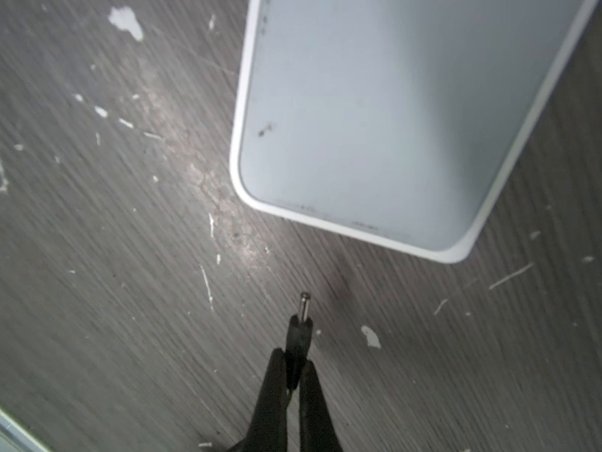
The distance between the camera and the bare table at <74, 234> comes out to 4.2 inches.
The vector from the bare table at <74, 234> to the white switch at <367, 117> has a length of 4.9 inches.
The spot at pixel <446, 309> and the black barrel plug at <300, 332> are 2.4 inches apart.
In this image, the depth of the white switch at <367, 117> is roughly 3.2 inches.
